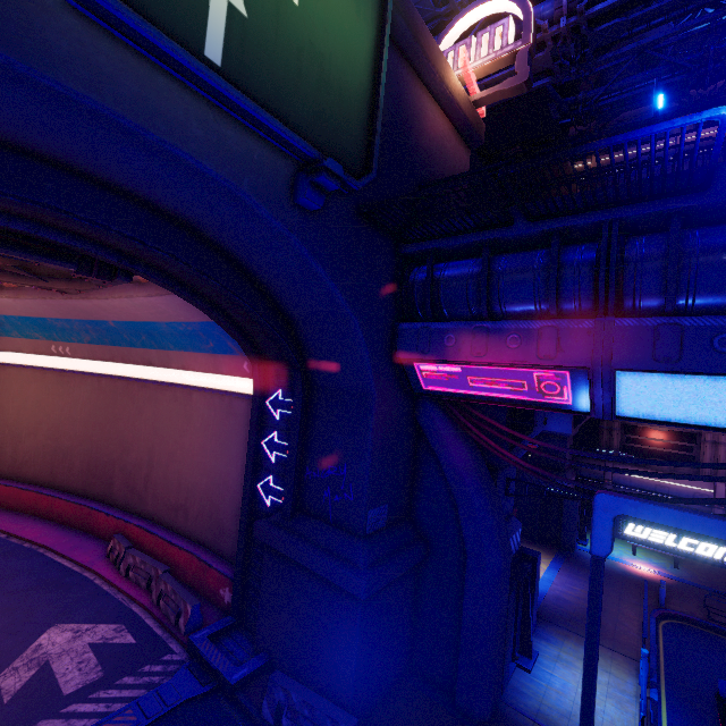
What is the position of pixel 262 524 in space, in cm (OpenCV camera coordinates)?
(-309, 497, 1117)

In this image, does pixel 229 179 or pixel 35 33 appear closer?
pixel 35 33

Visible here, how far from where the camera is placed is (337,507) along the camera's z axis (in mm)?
10242

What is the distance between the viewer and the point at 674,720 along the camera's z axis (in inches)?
408

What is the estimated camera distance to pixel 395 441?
1062 centimetres

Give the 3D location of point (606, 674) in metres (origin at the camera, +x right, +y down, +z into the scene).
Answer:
(7.79, 9.97, 11.62)

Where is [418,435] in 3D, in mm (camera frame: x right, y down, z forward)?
(1763, 2308, 11633)

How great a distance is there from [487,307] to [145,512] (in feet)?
57.5

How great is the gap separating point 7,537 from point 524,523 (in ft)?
88.9

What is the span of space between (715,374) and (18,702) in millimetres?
17111

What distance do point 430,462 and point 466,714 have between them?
6.50 m

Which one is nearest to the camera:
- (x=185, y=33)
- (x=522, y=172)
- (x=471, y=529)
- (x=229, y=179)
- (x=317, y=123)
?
(x=185, y=33)

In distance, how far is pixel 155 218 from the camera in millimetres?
7656

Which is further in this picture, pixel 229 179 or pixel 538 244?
pixel 538 244

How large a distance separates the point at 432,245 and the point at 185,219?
5.91 metres

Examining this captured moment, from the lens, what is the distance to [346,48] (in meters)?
7.28

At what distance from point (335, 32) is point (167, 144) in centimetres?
426

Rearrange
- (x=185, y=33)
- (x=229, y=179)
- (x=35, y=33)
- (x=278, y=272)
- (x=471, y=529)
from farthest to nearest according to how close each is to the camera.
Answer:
(x=471, y=529) > (x=278, y=272) > (x=229, y=179) > (x=185, y=33) > (x=35, y=33)

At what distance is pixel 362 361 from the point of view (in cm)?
962

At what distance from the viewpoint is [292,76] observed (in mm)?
6270

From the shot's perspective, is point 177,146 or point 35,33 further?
point 177,146

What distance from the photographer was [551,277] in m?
7.85

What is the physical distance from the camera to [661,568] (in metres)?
19.4
